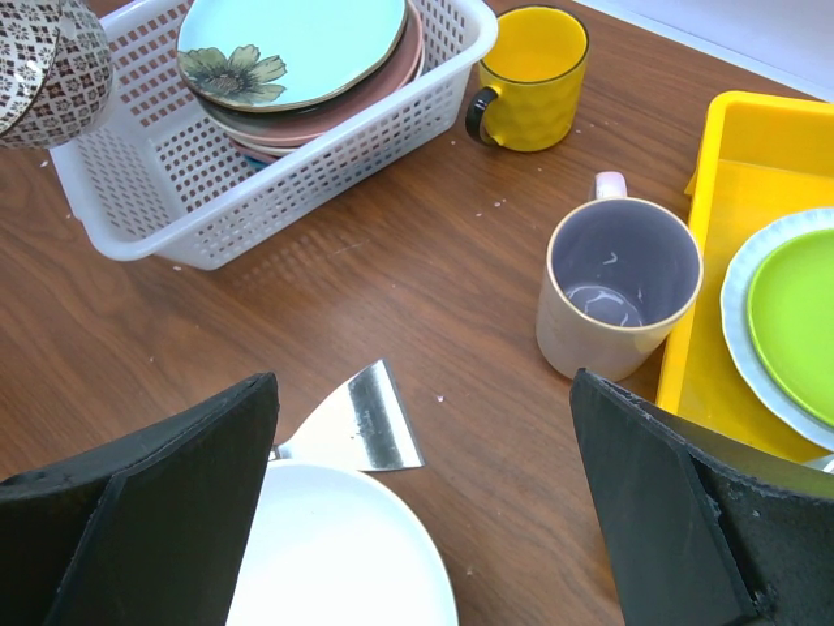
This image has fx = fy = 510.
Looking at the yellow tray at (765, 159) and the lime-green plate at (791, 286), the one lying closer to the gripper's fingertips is the lime-green plate.
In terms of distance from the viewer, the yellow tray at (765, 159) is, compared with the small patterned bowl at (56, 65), farther.
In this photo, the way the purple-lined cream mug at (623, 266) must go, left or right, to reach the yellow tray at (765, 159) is right.
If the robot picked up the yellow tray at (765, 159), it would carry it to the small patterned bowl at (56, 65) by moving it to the left in the frame.
